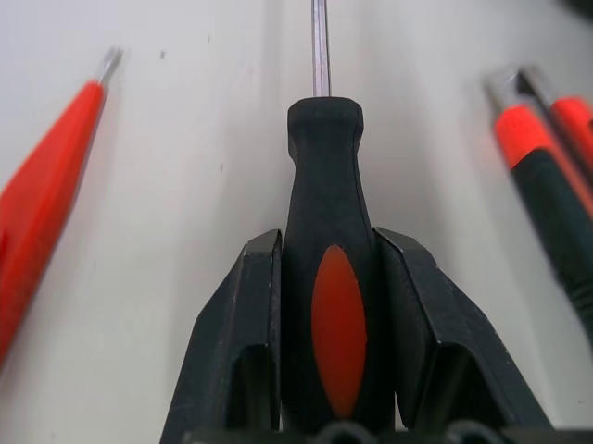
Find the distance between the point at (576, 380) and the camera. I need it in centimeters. That's 9.3 cm.
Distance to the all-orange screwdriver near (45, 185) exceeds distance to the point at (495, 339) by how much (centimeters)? About 5.2 cm further away.
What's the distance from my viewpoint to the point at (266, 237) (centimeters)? 9.0 cm or so.
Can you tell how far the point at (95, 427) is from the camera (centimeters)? That's 9.0 cm.
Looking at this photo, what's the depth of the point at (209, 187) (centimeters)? Approximately 11.8 cm.
